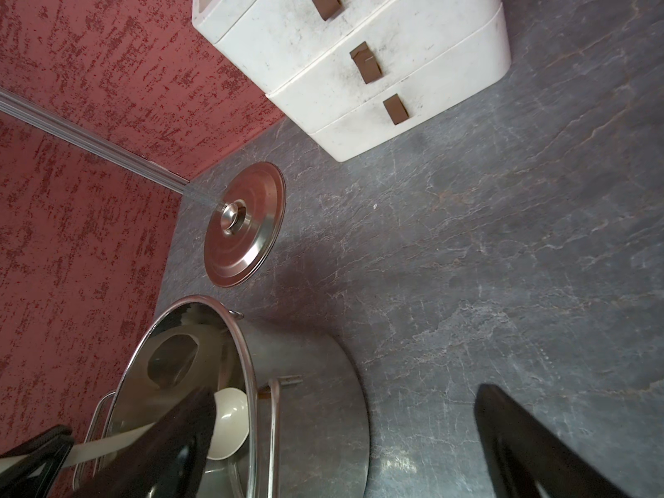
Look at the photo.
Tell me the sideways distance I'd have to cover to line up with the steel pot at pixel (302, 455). Probably 3.2cm to the left.
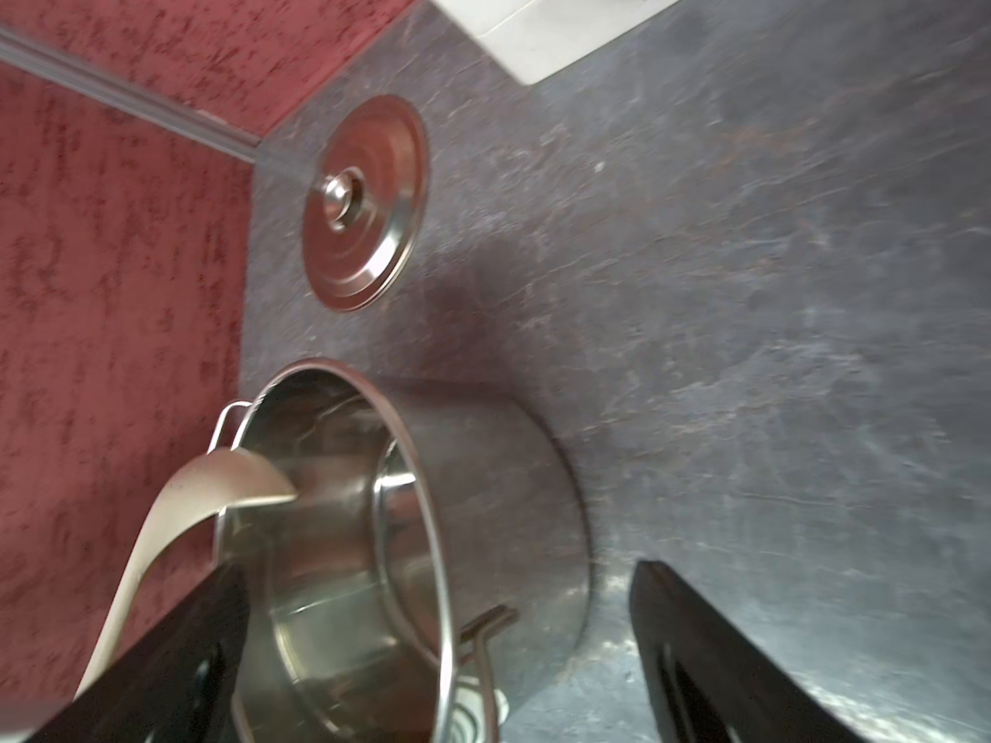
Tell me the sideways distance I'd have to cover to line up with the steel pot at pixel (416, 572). Probably 1.9cm to the left.
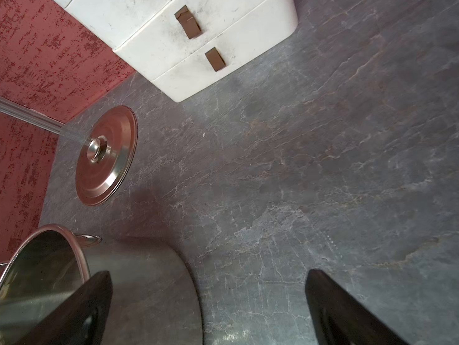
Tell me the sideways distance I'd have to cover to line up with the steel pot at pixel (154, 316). Probably 5.6cm to the left.
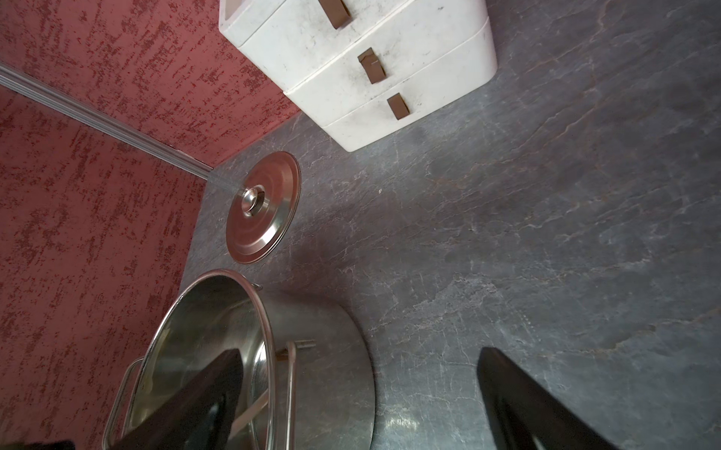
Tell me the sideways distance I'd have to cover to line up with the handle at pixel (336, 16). Probably 2.4cm to the left.
